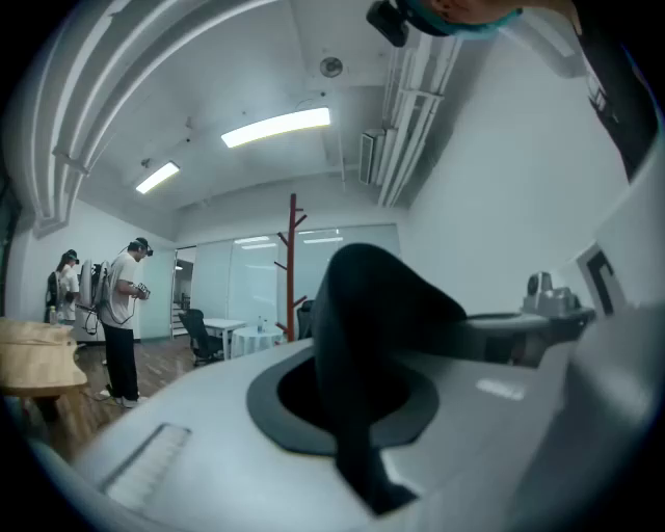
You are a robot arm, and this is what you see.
(1) Find the depth of the spot at pixel <208, 229>.
Solution: Close to 3.20m.
(2) which of the spot at pixel <414, 201> and the spot at pixel <267, 159> does the camera see from farther away
Solution: That's the spot at pixel <414, 201>.
(3) Distance from camera: which is greater, the spot at pixel <196, 248> or the spot at pixel <420, 140>?
Solution: I'd go with the spot at pixel <196, 248>.
(4) Next: depth of the spot at pixel <217, 228> minus depth of the spot at pixel <306, 125>.
Solution: 1.83m behind.
